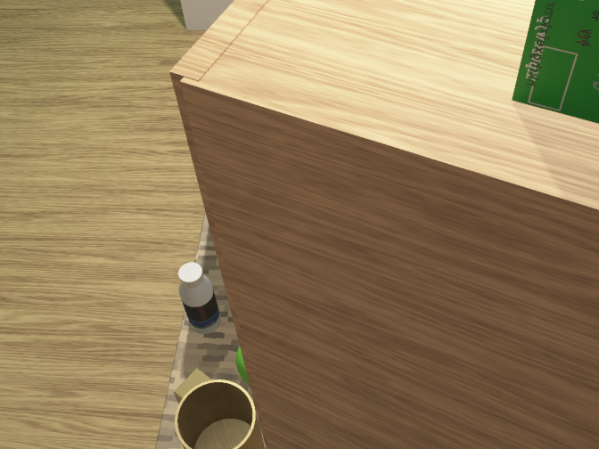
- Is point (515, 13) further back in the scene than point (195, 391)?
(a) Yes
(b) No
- b
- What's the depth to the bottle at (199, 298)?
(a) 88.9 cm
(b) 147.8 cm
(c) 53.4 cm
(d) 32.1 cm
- a
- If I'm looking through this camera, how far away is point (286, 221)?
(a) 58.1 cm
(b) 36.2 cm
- b
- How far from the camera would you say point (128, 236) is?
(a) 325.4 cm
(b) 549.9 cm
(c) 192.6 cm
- c
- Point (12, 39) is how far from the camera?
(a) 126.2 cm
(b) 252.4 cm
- b
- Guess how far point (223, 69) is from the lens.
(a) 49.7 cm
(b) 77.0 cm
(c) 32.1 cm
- c
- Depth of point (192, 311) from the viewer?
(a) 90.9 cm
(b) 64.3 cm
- a
